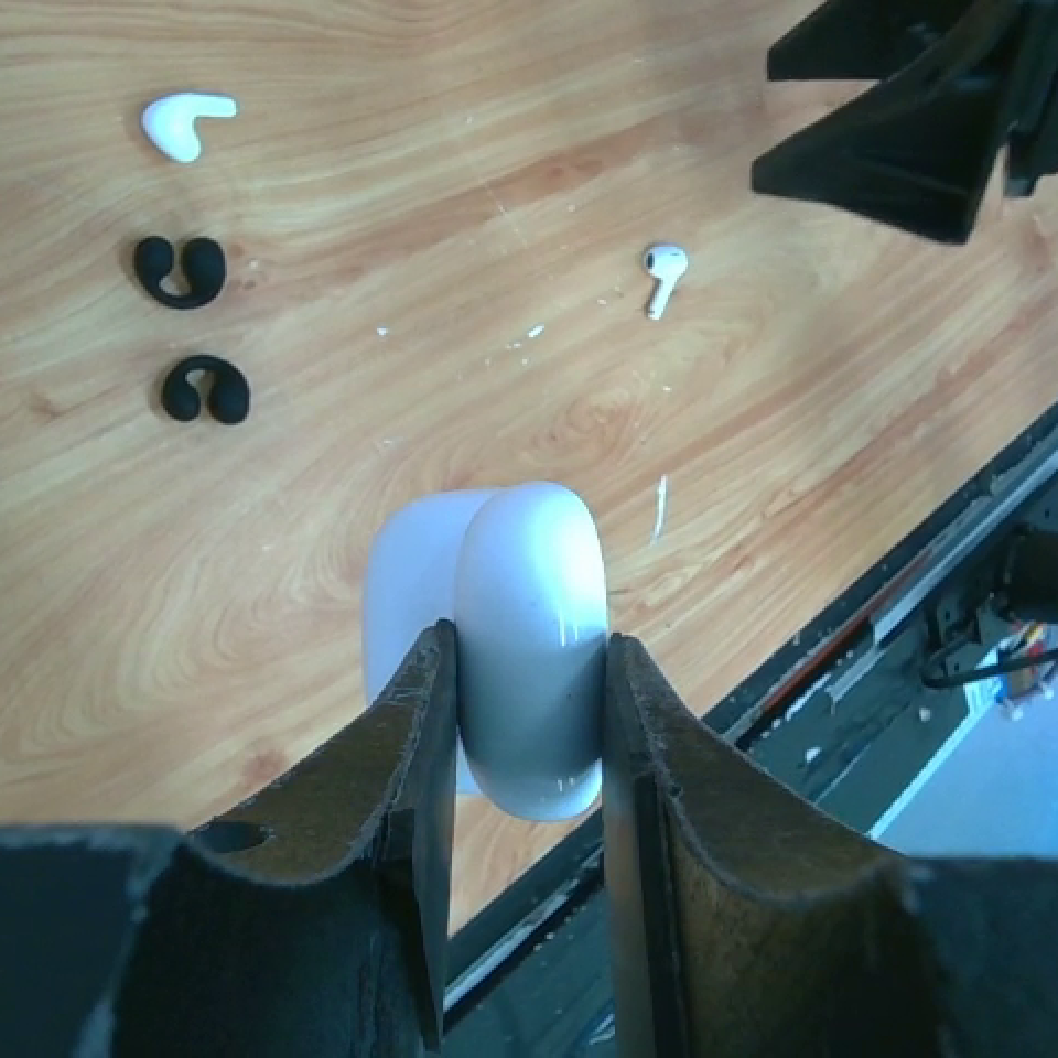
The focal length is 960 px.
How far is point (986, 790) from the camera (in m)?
0.676
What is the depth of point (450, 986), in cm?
40.7
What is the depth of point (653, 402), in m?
0.435
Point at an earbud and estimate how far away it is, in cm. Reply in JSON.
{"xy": [153, 258], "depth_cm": 28.8}
